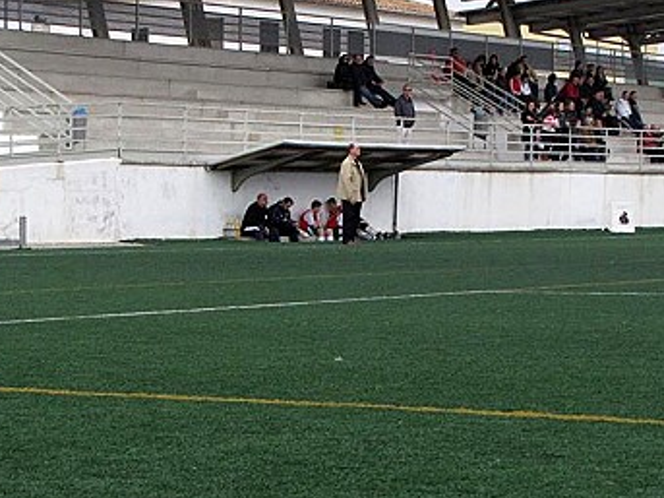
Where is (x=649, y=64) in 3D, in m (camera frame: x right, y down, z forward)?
(8.89, -5.15, 53.09)

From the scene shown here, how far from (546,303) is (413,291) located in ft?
6.12

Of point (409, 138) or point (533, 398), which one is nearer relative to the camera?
point (533, 398)

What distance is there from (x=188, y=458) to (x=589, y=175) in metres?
33.9

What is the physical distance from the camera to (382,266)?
2152cm

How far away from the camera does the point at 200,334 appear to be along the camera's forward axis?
12.0 metres

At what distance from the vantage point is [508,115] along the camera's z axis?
4208 centimetres

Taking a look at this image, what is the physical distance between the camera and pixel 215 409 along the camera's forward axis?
7.93 metres

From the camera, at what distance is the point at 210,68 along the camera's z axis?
37.8 metres

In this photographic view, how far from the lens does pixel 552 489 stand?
578 centimetres

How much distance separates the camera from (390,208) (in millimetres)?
34996

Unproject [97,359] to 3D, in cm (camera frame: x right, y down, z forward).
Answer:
(-126, 60, 1024)

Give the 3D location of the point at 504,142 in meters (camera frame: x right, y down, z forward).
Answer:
(3.57, -2.21, 39.36)

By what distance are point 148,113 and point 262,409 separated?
25182 mm

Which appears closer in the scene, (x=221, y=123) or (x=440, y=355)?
(x=440, y=355)

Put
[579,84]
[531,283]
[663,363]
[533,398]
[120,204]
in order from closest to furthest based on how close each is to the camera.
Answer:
[533,398] < [663,363] < [531,283] < [120,204] < [579,84]

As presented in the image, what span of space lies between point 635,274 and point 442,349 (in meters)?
9.50

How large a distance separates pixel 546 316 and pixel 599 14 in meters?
39.1

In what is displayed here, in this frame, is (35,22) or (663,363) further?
(35,22)

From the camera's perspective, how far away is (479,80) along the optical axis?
43169mm

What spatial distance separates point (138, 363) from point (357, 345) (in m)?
1.66

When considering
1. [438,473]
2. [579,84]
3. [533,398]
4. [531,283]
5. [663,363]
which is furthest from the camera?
[579,84]

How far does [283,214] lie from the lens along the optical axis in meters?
30.6
